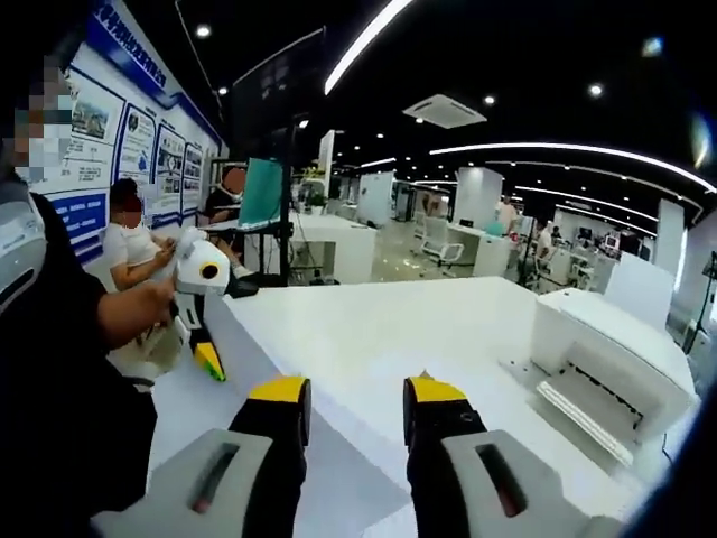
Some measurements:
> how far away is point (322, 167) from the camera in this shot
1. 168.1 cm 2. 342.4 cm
2.
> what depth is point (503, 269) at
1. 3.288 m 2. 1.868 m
1.
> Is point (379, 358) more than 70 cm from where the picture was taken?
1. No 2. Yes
1.
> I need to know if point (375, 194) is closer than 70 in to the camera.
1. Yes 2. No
2.
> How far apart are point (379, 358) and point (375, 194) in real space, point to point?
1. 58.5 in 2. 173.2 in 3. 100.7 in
3.
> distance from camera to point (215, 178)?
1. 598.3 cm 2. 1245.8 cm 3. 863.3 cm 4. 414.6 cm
4.
